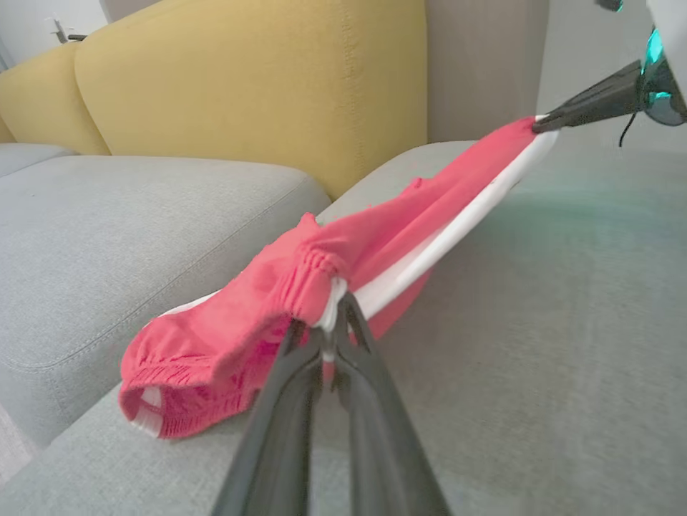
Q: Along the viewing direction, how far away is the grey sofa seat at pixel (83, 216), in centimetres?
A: 57.2
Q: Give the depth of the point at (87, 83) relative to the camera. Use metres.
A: 1.094
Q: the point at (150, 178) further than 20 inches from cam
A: Yes
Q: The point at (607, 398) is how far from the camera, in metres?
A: 0.184
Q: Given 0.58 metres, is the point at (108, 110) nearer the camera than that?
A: No
